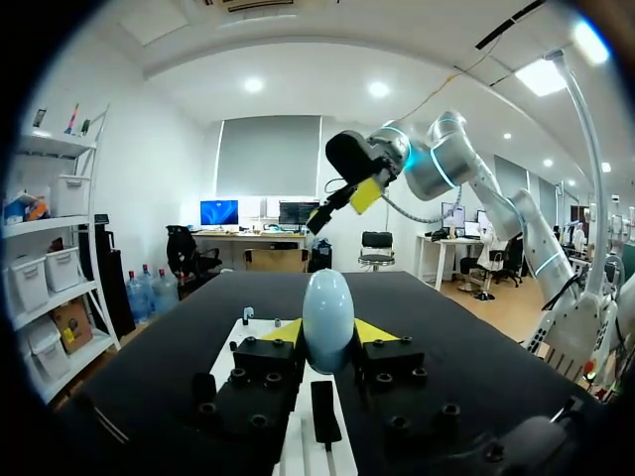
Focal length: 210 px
The z-distance from the camera to pixel (225, 119) is 2.57m.
Measured from the camera, pixel (361, 276) is 0.70m away.
Measured from the camera, the case seen at (328, 320) is 0.09m away.
Pixel (407, 244) sits 2.81m from the camera.
The scene depth at pixel (230, 102) is 2.12m.
Given pixel (294, 221) and pixel (345, 133), the farther one from the lens is pixel (294, 221).
Seen from the camera, pixel (412, 263) lies at a depth of 2.80m.
